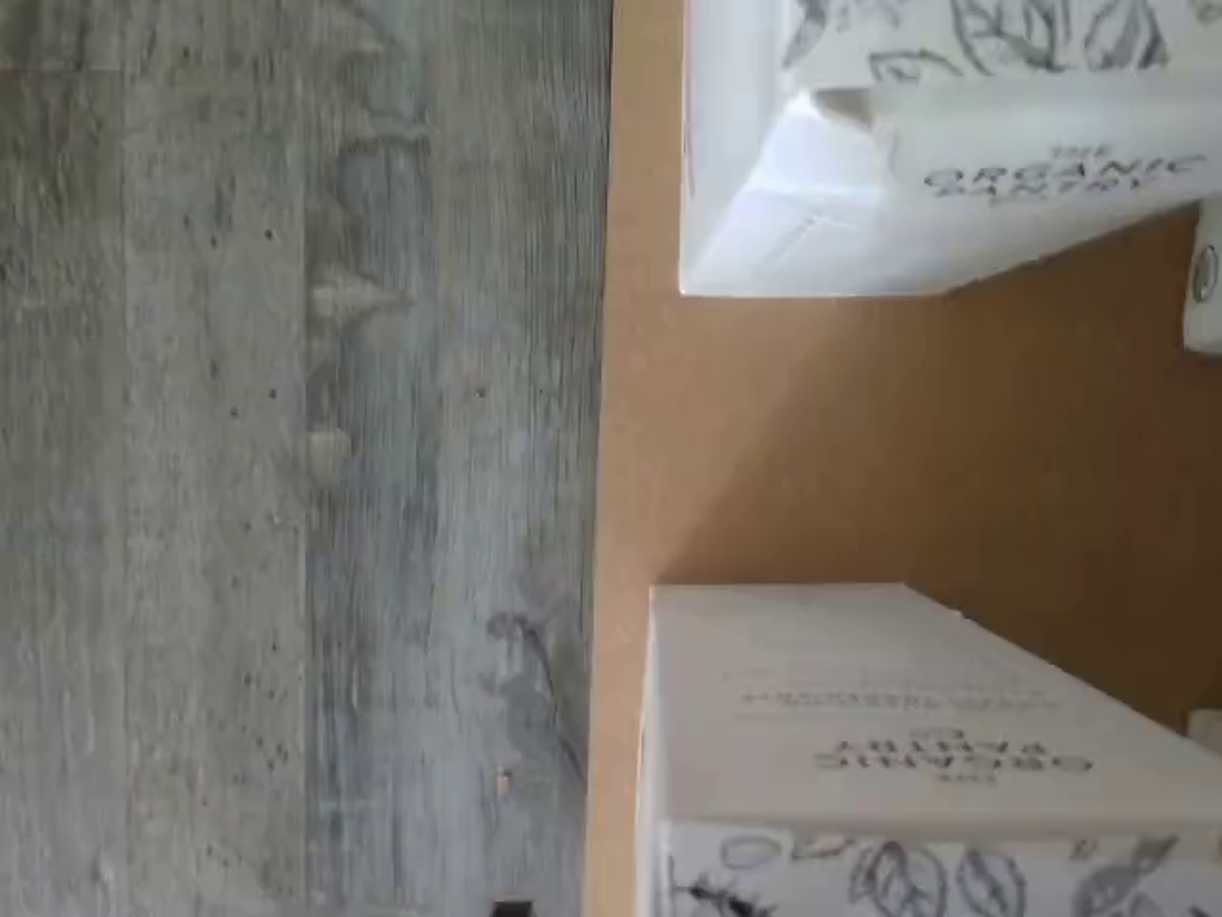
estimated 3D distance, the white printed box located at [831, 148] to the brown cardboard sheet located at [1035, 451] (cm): 19
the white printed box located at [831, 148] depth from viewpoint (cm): 12
